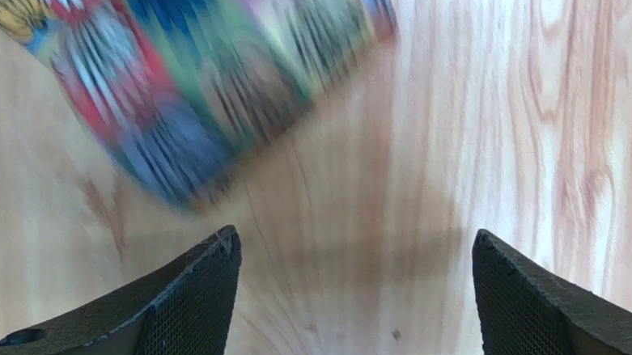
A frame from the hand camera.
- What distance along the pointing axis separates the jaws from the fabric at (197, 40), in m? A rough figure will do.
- Roughly 0.02 metres
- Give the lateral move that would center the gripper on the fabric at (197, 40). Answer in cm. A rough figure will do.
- Left by 4 centimetres
